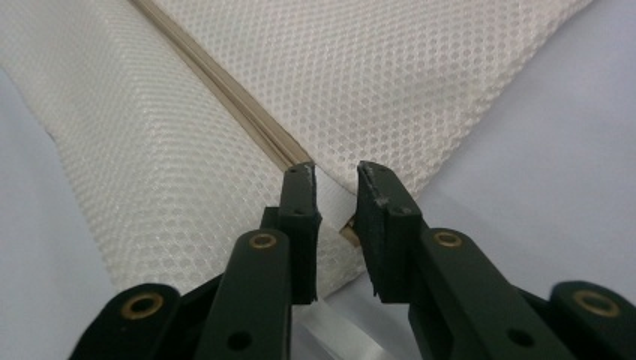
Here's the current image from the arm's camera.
Query: Which is closer to the camera if you compare the spot at pixel (x=186, y=54) and the spot at pixel (x=500, y=114)?
a. the spot at pixel (x=186, y=54) b. the spot at pixel (x=500, y=114)
Result: b.
Query: Which is closer to the camera if you compare the spot at pixel (x=438, y=345) and the spot at pixel (x=137, y=215)?
a. the spot at pixel (x=438, y=345) b. the spot at pixel (x=137, y=215)
Result: a.
Query: Which is closer to the camera if you compare the spot at pixel (x=173, y=59) and the spot at pixel (x=555, y=146)?
a. the spot at pixel (x=555, y=146) b. the spot at pixel (x=173, y=59)
Result: a.
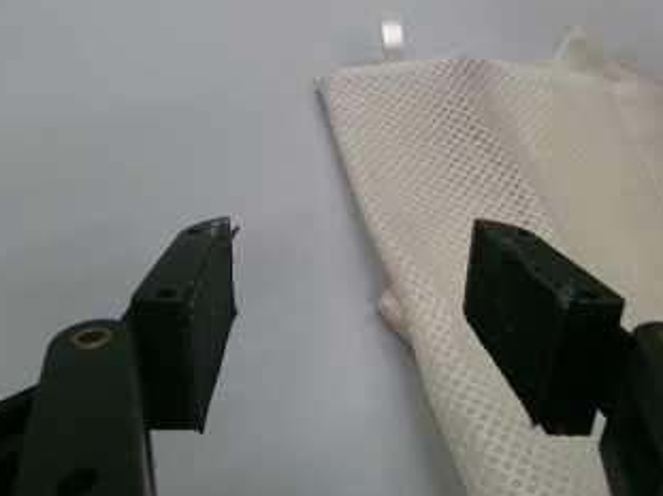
Query: Which is closer to the camera if you compare the spot at pixel (x=229, y=211) and the spot at pixel (x=629, y=45)?
a. the spot at pixel (x=229, y=211) b. the spot at pixel (x=629, y=45)
Result: a.
Query: Which is closer to the camera if you compare the spot at pixel (x=178, y=335) and the spot at pixel (x=463, y=45)?
a. the spot at pixel (x=178, y=335) b. the spot at pixel (x=463, y=45)
Result: a.
Query: Which is closer to the camera if you compare the spot at pixel (x=220, y=118) and the spot at pixel (x=561, y=43)?
a. the spot at pixel (x=220, y=118) b. the spot at pixel (x=561, y=43)
Result: a.
